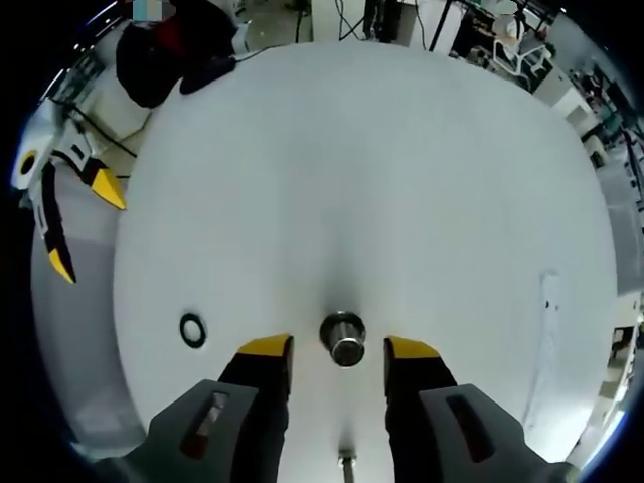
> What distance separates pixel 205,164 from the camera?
20.0 centimeters
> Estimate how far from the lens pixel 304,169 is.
19.5 centimeters
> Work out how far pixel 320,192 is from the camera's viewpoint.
18.9 centimeters
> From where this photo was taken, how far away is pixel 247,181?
19.3 centimeters
